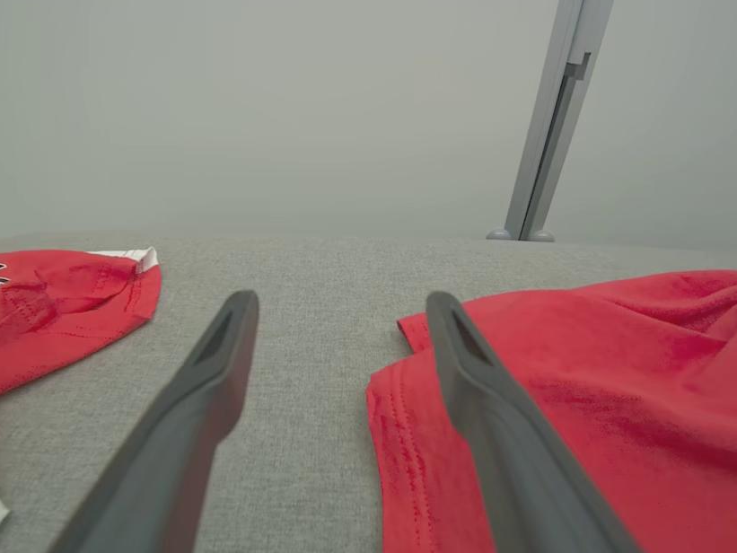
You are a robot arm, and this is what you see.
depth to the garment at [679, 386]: 20.9 cm.
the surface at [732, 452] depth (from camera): 17.4 cm.
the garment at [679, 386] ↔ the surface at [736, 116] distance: 61.8 cm.
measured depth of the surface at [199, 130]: 62.7 cm.
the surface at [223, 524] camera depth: 16.7 cm.
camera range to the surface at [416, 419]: 18.3 cm.
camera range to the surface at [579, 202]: 69.2 cm.
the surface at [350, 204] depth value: 68.9 cm.
